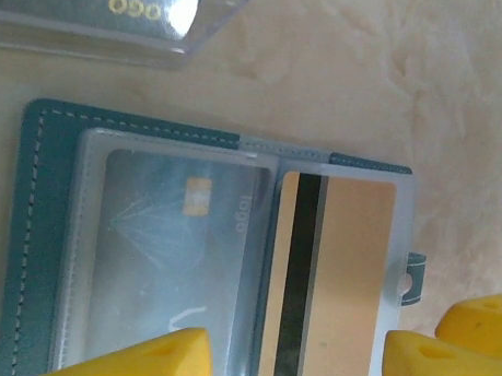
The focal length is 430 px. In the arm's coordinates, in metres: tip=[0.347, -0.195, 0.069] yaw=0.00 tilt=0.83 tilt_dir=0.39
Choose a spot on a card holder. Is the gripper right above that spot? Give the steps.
Card holder: pixel (155, 227)
Spot straight below the gripper: (189, 294)
Error right in the picture ≈ -0.009 m
Error up in the picture ≈ 0.021 m
Picture right, in the arm's axes = (cos(yaw), sin(yaw)) = (cos(0.00), sin(0.00)) = (1.000, 0.000)
Picture up, in the arm's axes = (-sin(yaw), cos(yaw)) = (0.000, 1.000)
Move = error right × picture right + error up × picture up = -0.009 × (1.000, 0.000) + 0.021 × (0.000, 1.000) = (-0.009, 0.021) m
New position = tip + move = (0.347, -0.195) + (-0.009, 0.021) = (0.338, -0.174) m
Distance to move = √((-0.009)² + 0.021²) = 0.023 m
Lined up (within 0.02 m)? 0.023 ≥ 0.02, so no
